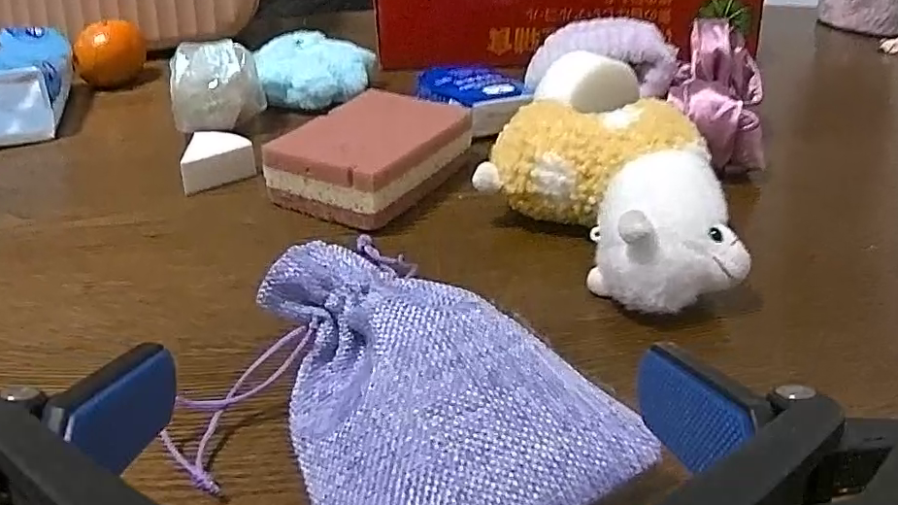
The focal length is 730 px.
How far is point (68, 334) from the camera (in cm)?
27.6
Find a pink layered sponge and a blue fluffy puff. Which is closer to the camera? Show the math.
Pink layered sponge: pixel (366, 160), depth ~ 34.4 cm
Blue fluffy puff: pixel (307, 68), depth ~ 49.2 cm
Depths: 34.4 < 49.2
Answer: pink layered sponge
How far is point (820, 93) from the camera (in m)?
0.518
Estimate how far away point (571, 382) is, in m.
0.197
